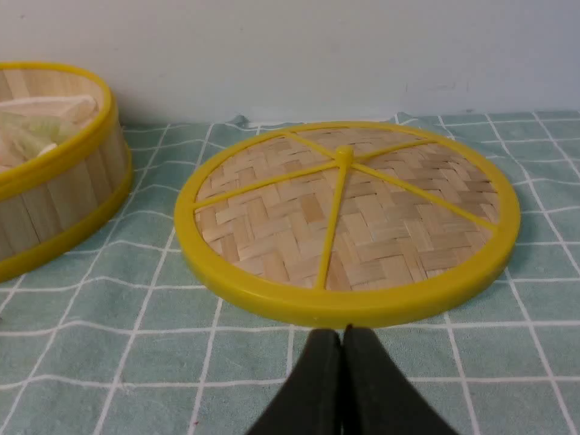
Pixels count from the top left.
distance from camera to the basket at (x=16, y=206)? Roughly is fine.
I'd estimate 14in.
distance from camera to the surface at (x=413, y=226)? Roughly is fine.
I'd estimate 14in.
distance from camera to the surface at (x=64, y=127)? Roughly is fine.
I'd estimate 17in.
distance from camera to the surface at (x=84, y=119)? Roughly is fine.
I'd estimate 18in.
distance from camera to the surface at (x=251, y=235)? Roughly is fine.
I'd estimate 14in.
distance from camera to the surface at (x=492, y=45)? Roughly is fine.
I'd estimate 20in.
